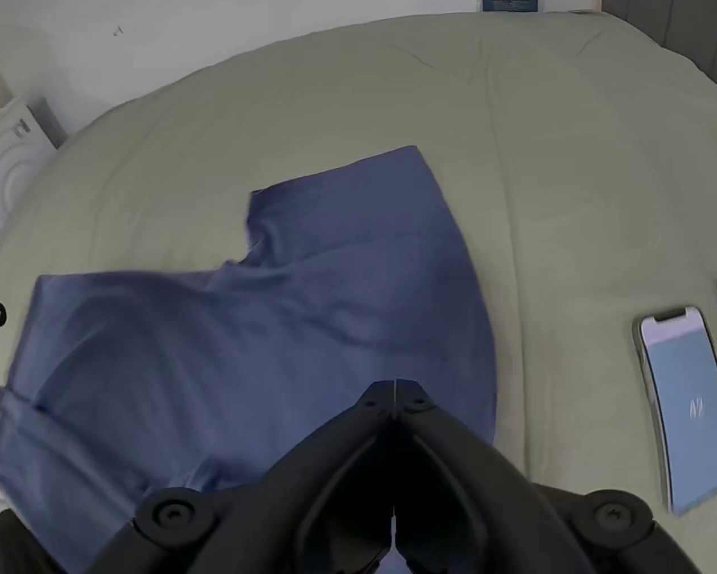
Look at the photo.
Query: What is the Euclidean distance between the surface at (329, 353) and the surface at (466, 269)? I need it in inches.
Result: 4.7 in.
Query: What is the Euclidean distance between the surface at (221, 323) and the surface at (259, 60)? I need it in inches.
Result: 28.5 in.
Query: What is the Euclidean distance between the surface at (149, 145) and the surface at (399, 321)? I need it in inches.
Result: 26.3 in.
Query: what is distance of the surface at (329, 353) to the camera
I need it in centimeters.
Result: 22.7 cm.
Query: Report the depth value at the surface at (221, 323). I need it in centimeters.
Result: 26.5 cm.
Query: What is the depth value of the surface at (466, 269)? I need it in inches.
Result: 9.0 in.
